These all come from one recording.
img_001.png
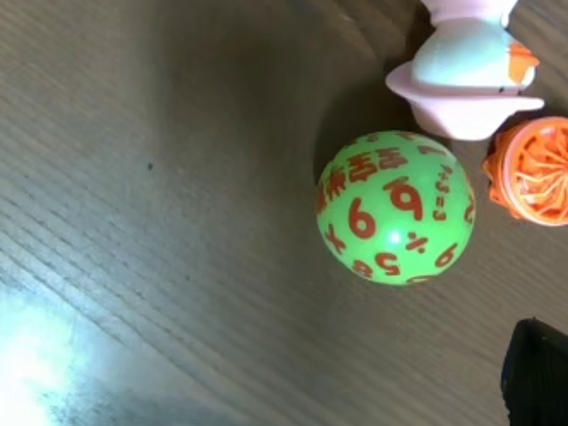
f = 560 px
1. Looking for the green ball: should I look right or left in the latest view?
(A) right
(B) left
(A) right
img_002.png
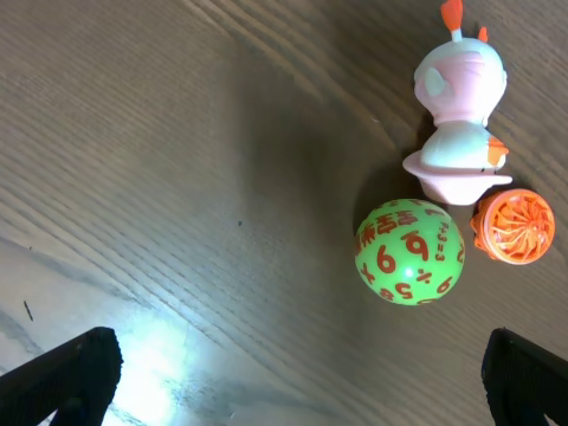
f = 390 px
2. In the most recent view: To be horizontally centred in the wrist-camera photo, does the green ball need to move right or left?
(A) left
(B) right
(A) left
